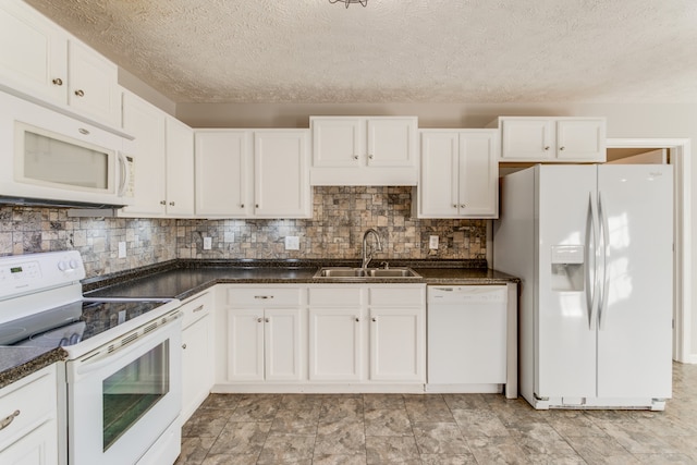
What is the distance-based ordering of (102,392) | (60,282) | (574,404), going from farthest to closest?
(574,404) > (60,282) > (102,392)

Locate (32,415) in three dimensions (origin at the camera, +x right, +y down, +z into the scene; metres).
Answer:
(-0.97, 0.56, 1.09)

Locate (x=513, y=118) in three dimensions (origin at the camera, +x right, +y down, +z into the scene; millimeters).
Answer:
(1362, -944, 2947)

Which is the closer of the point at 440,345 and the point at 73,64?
the point at 73,64

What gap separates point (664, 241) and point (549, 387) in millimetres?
1257

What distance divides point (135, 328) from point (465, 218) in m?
2.52

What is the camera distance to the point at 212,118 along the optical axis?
329 cm

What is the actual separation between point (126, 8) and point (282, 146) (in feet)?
4.45

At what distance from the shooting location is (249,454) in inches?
79.4

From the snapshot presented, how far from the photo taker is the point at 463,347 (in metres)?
2.68

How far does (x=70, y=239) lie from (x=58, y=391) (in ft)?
3.92

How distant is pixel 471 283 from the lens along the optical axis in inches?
105

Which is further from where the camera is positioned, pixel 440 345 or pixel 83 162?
pixel 440 345

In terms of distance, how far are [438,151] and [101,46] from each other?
96.5 inches

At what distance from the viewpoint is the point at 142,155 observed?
225cm

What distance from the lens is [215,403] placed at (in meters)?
2.59

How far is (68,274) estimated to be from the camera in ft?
6.08

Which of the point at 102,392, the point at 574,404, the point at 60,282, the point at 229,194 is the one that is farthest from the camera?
the point at 229,194

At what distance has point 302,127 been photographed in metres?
3.26

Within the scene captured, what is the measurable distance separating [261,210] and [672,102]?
3.79 metres

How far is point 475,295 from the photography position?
2664 millimetres

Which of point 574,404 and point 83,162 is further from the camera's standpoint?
point 574,404

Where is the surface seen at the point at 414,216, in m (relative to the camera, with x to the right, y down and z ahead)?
(0.59, -0.15, 3.18)
